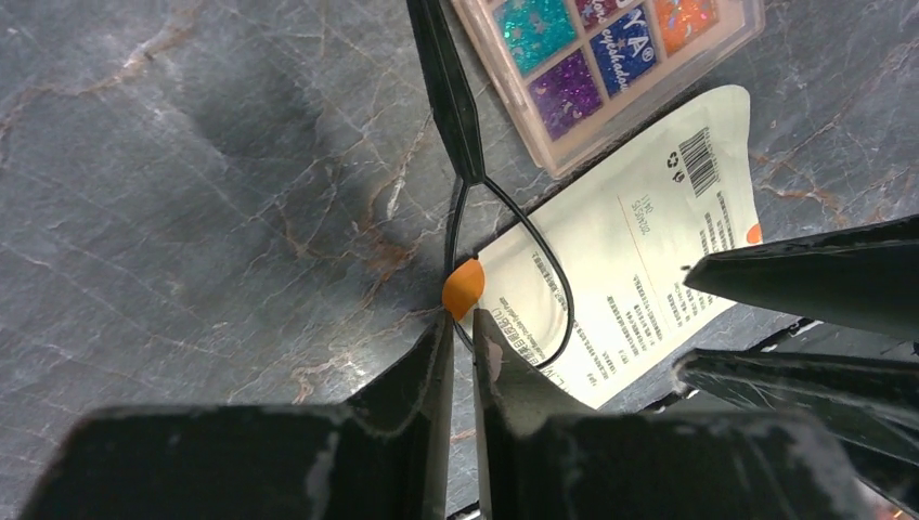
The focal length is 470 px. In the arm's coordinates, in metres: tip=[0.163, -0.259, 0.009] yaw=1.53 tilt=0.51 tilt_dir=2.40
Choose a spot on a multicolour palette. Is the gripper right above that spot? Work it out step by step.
Multicolour palette: pixel (592, 60)
Going straight down, the gripper lands at: (457, 314)
Offset right in the picture: about 0.034 m
Offset up in the picture: about 0.075 m
Picture right, in the arm's axes = (cos(yaw), sin(yaw)) = (cos(1.53), sin(1.53)) = (0.041, 0.999)
Picture up, in the arm's axes = (-sin(yaw), cos(yaw)) = (-0.999, 0.041)
Move = offset right * picture right + offset up * picture up = 0.034 * (0.041, 0.999) + 0.075 * (-0.999, 0.041) = (-0.074, 0.037) m
New position = tip + move = (0.163, -0.259) + (-0.074, 0.037) = (0.089, -0.222) m
Length of the move = sqrt((-0.074)^2 + 0.037^2) = 0.083 m
Lined up (within 0.02 m)? 0.083 >= 0.02, so no
